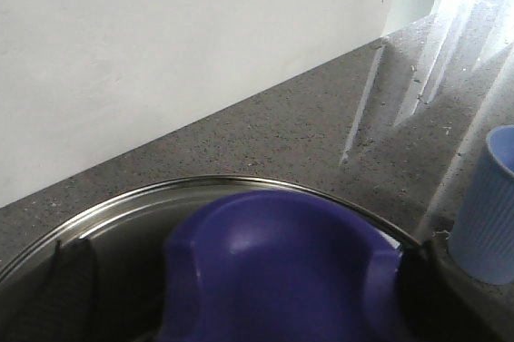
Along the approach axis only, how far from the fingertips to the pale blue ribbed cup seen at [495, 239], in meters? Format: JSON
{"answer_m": 0.183}
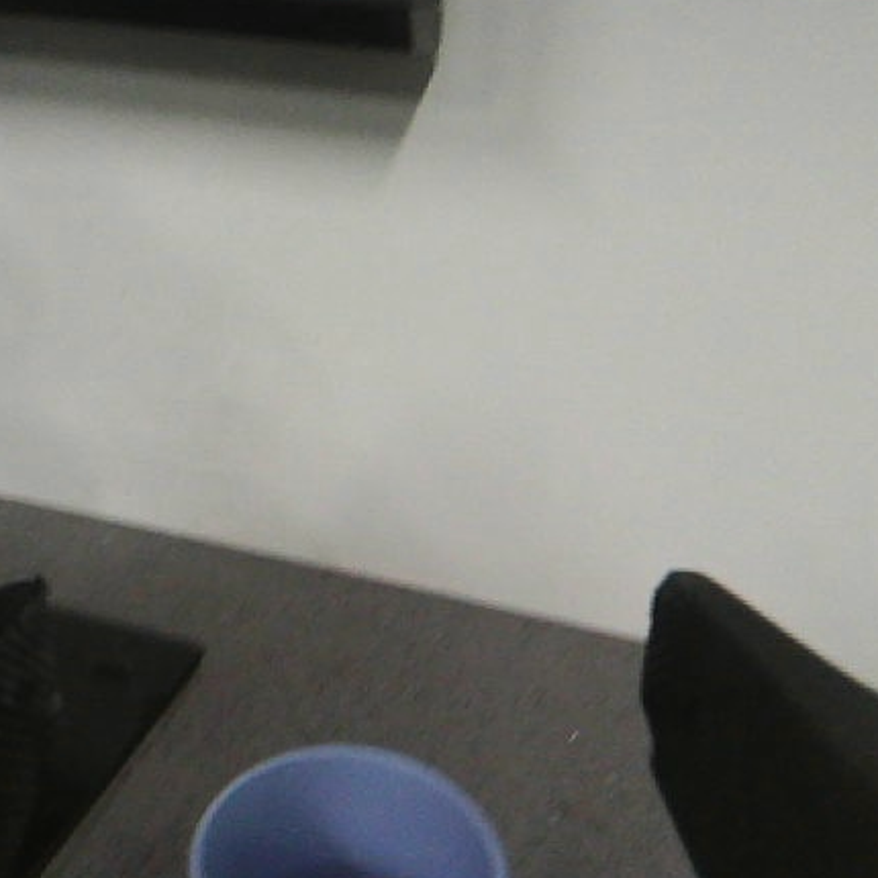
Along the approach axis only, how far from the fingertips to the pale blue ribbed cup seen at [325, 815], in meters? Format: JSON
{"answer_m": 0.147}
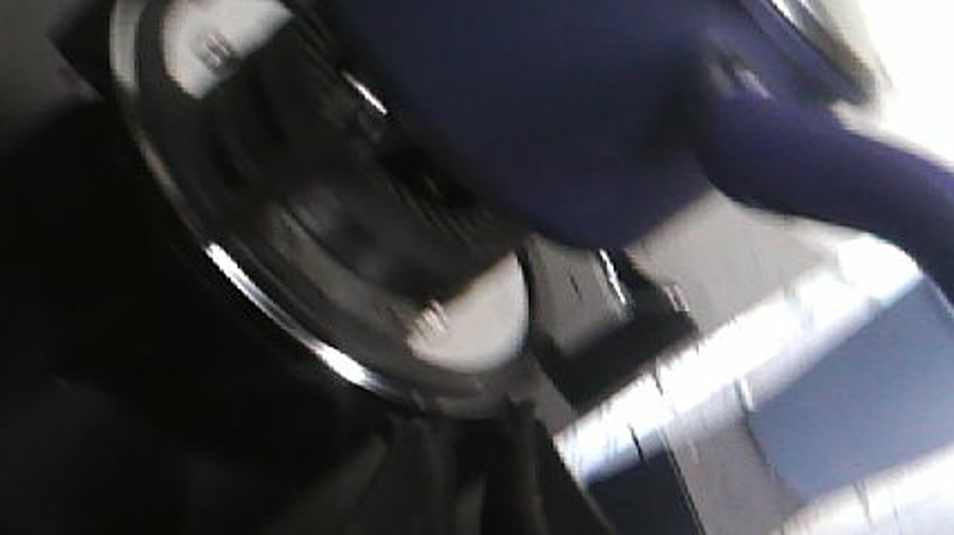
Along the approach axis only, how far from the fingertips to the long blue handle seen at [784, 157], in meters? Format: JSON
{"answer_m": 0.103}
